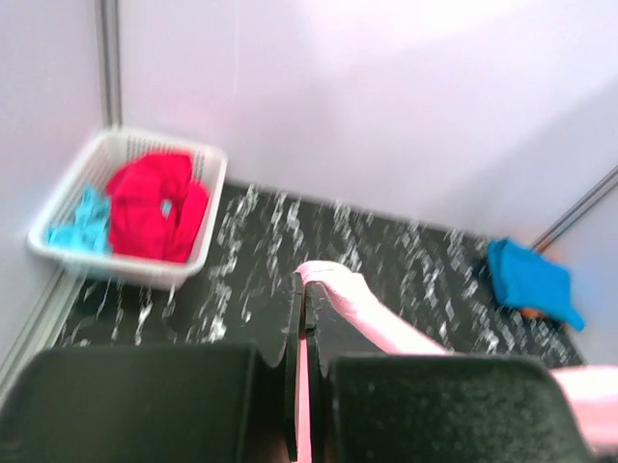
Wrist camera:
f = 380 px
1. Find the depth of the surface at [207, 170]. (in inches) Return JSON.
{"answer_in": 32.5}
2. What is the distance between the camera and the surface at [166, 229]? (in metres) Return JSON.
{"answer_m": 0.684}
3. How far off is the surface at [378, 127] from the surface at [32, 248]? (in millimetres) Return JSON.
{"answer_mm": 684}
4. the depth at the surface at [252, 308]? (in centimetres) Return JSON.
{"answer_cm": 70.9}
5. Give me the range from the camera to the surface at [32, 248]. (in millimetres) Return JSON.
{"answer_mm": 552}
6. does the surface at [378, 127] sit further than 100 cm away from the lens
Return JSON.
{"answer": false}
